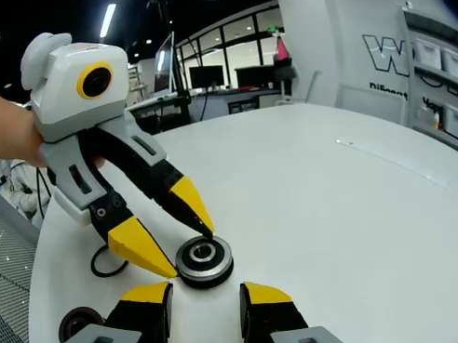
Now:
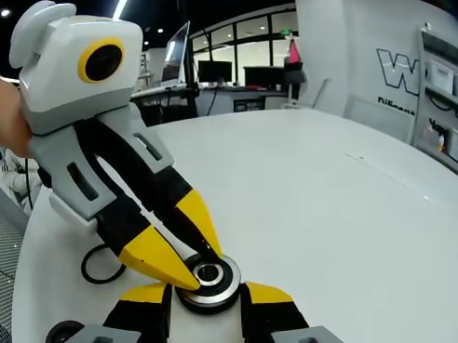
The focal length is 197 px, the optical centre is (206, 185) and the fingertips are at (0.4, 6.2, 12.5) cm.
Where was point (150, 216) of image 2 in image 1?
[149, 203]
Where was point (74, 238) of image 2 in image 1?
[83, 240]
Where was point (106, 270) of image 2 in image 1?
[111, 265]
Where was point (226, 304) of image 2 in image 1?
[219, 278]
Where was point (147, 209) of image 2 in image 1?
[148, 197]
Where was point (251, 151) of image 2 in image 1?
[242, 149]
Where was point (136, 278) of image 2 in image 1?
[137, 273]
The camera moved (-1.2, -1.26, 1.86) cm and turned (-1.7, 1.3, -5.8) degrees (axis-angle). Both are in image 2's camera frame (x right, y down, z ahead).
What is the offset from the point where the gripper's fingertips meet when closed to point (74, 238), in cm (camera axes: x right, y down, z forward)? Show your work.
Match in image 1: (83, 240)
Lens distortion: too large to triangulate
Estimated depth ~ 16.4 cm
Right of the camera ~ -13.6 cm
Down from the camera ~ 5.4 cm
Offset = (right, down, depth) - fingertips = (-13.6, 5.4, 16.4) - (0.4, 6.2, 12.5) = (-14.0, -0.8, 3.9) cm
Would closing now pinch that exact spot? no
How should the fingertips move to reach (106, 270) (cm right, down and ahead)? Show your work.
Match in image 1: (111, 265)
Lens distortion: too large to triangulate
Estimated depth ~ 13.6 cm
Right of the camera ~ -8.2 cm
Down from the camera ~ 6.9 cm
Offset = (right, down, depth) - fingertips = (-8.2, 6.9, 13.6) - (0.4, 6.2, 12.5) = (-8.6, 0.7, 1.1) cm
Would closing now pinch that exact spot? no
